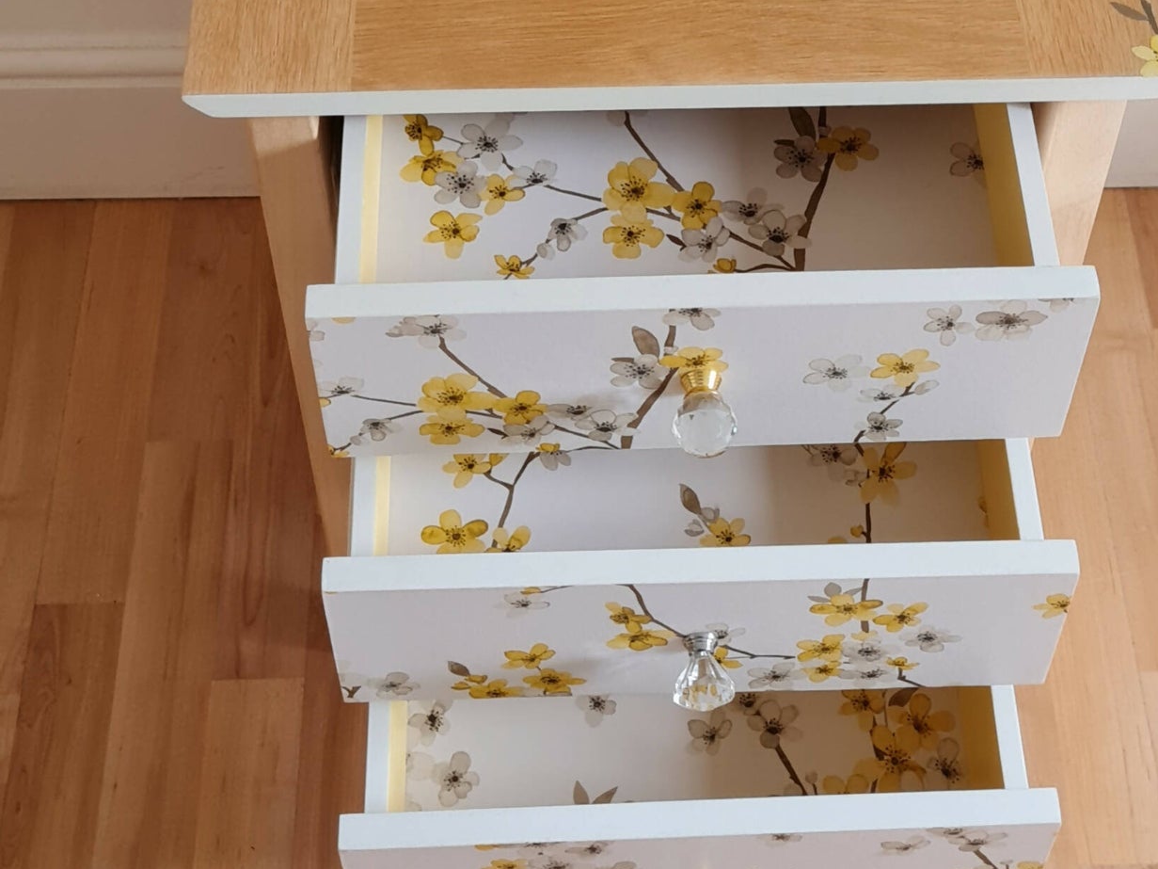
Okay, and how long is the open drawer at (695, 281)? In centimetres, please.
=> 37.6
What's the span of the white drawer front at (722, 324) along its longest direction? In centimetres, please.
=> 35.2
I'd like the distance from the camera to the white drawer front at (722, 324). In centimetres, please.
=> 117.1
